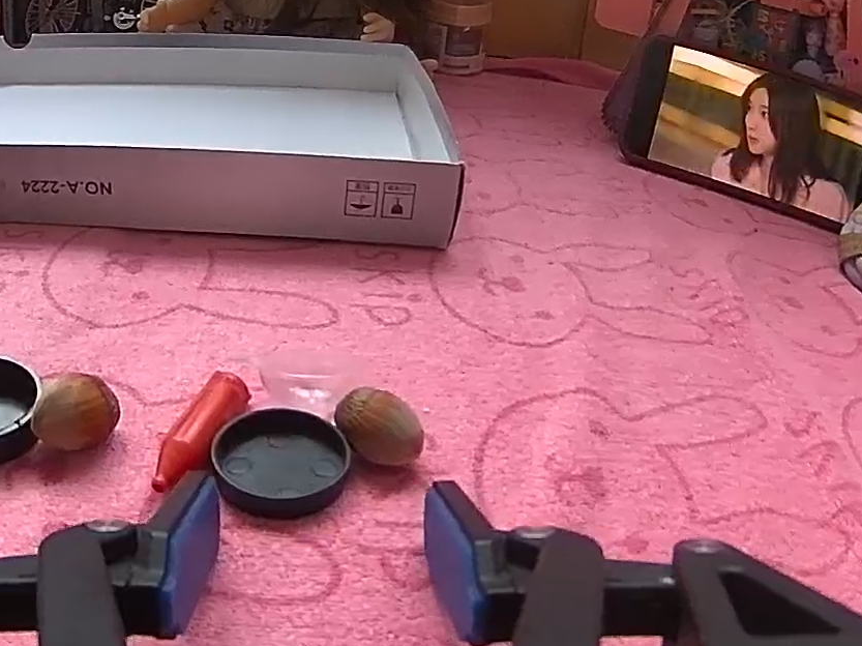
Query: Point to a nut.
Result: (x=380, y=428)
Query: At which pixel can you see a black lid, and how far away, in inches?
Result: (x=281, y=462), 7.5in
Query: At which pixel can you see the grey box lid tray, and how far away, in inches?
Result: (x=124, y=187), 11.3in
